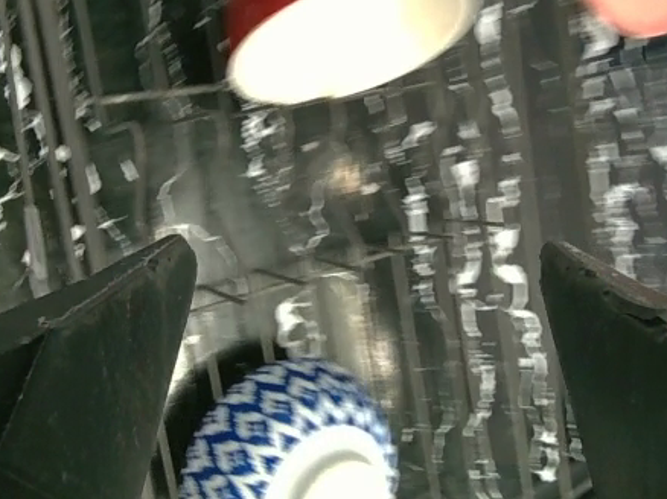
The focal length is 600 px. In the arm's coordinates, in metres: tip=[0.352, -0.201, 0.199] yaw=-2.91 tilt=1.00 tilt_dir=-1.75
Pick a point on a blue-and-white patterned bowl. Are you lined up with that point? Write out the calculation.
Blue-and-white patterned bowl: at (293, 452)
Where the gripper would land, going straight down: (180, 216)
Error right in the picture ≈ 0.036 m
Error up in the picture ≈ -0.105 m
Picture right, in the arm's axes = (cos(yaw), sin(yaw)) = (cos(-2.91), sin(-2.91)) = (-0.973, -0.230)
Picture up, in the arm's axes = (-sin(yaw), cos(yaw)) = (0.230, -0.973)
Move = error right * picture right + error up * picture up = 0.036 * (-0.973, -0.230) + (-0.105) * (0.230, -0.973) = (-0.059, 0.094) m
New position = tip + move = (0.352, -0.201) + (-0.059, 0.094) = (0.293, -0.107) m
Distance to move = sqrt((-0.059)^2 + 0.094^2) = 0.111 m
Lined up (within 0.02 m)? 0.111 >= 0.02, so no
